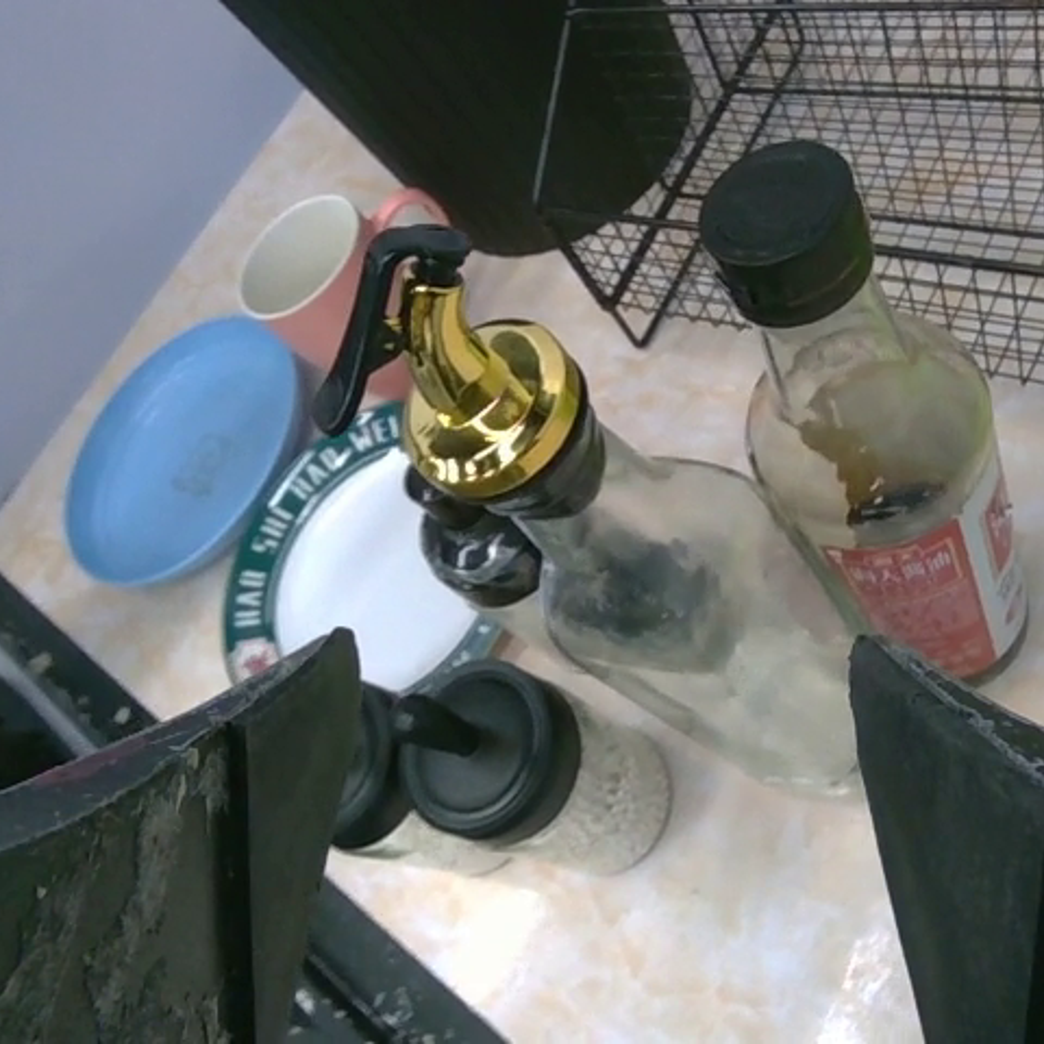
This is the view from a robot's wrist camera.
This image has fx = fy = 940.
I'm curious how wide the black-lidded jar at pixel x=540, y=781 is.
0.059 m.
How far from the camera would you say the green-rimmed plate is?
0.535 m.
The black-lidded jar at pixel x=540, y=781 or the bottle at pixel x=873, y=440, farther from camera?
The black-lidded jar.
